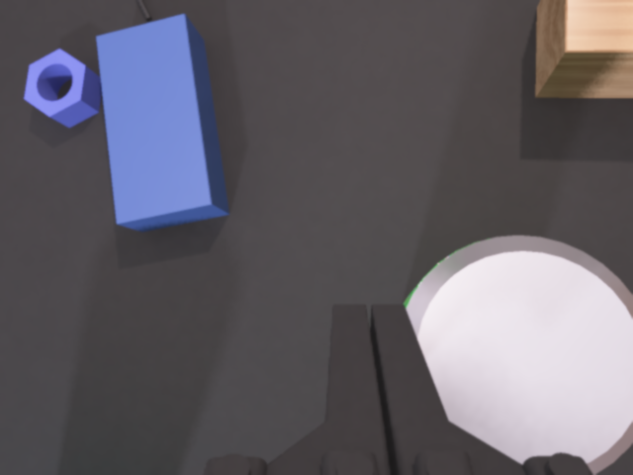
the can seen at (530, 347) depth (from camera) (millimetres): 108
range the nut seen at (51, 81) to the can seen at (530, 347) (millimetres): 276
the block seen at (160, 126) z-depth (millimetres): 246
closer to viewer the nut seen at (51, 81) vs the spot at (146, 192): spot at (146, 192)
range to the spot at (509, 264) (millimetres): 110
